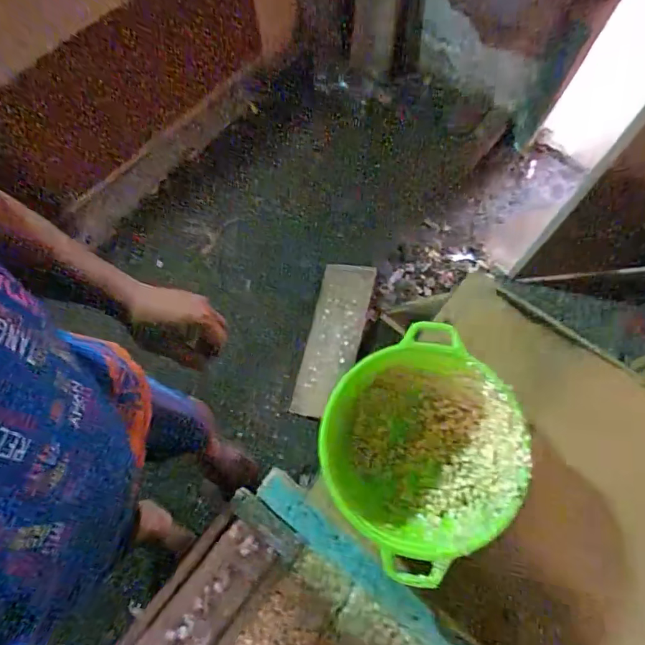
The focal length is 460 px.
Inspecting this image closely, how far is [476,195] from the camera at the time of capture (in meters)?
1.935

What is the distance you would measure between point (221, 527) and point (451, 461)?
271mm

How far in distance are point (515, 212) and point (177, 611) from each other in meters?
1.715

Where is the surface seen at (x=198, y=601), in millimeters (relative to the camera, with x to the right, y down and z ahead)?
(-129, 292, 479)

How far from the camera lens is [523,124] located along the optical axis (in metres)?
1.670

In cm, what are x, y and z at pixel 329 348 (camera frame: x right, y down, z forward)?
(2.2, 7.9, 140.5)

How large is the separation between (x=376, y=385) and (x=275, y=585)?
24.2 cm

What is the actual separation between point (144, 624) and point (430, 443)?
14.21 inches

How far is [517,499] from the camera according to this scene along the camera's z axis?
0.453 meters

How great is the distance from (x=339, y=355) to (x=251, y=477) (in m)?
0.903

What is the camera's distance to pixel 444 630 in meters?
0.461

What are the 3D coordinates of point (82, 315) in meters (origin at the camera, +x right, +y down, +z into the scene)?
(-0.255, -0.007, 0.486)

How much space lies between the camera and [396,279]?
62.85 inches

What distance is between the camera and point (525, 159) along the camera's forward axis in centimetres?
180.7

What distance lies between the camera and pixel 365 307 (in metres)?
1.427

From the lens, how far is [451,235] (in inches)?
70.37

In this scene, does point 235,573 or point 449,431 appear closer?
point 235,573

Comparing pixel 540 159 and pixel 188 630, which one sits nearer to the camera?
pixel 188 630

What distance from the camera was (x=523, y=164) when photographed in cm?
186.1

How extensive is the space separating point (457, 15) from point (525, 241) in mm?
804
